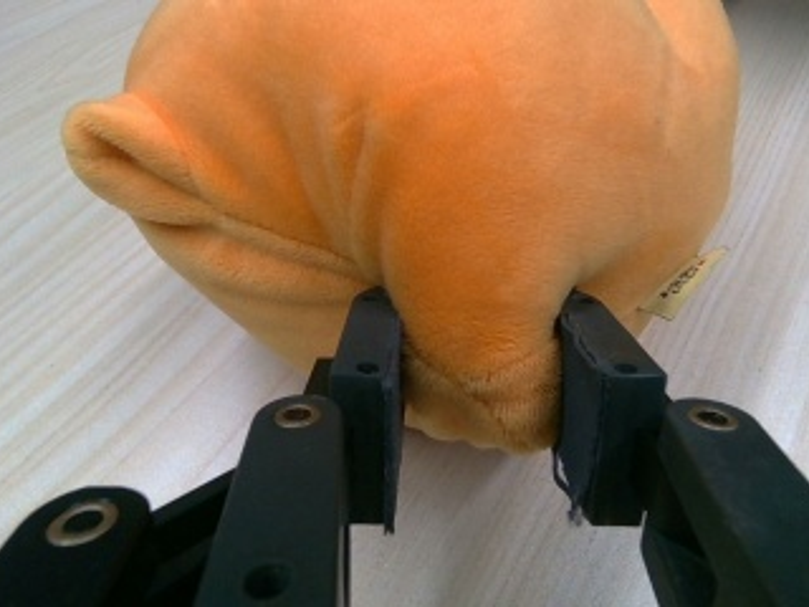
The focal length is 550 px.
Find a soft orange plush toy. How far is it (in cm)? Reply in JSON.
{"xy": [458, 153], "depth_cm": 7.7}
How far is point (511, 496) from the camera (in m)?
0.14
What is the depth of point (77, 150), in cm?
9.1
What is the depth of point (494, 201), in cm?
7.8
